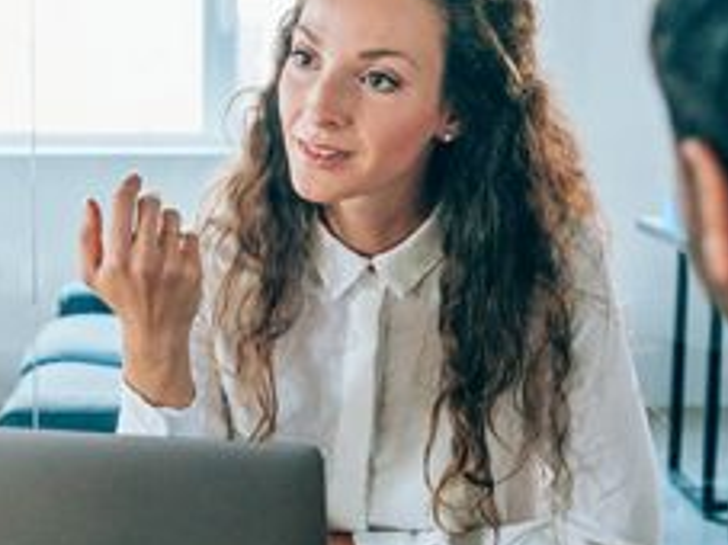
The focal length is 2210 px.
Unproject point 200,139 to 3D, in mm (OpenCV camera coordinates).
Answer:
(-262, -215, 3563)

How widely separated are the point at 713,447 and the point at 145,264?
96.8 inches

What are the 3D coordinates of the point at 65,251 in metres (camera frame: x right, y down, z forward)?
(-0.50, -0.03, 3.67)

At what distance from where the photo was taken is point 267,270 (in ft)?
6.78

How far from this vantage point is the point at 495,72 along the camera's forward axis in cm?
211

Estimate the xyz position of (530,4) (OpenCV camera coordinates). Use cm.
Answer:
(16, -25, 214)

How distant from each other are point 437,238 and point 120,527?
61cm

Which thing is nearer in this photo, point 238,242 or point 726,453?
point 238,242

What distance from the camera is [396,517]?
2.03 meters

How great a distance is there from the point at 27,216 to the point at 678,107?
2.75 meters

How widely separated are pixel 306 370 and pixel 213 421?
0.33 feet

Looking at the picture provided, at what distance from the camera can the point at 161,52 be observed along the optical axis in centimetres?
353

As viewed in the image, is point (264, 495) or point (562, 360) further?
point (562, 360)

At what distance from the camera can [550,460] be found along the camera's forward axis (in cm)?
201

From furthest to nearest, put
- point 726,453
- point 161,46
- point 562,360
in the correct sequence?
point 726,453 > point 161,46 > point 562,360

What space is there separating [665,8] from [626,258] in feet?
9.33

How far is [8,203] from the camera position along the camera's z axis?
362 centimetres

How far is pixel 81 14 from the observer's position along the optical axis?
3.50m

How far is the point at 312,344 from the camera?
6.76ft

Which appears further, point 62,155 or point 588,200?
point 62,155

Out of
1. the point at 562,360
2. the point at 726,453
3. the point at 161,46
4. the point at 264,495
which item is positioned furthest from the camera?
the point at 726,453

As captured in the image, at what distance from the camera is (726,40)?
94cm

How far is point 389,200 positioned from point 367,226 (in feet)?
0.14
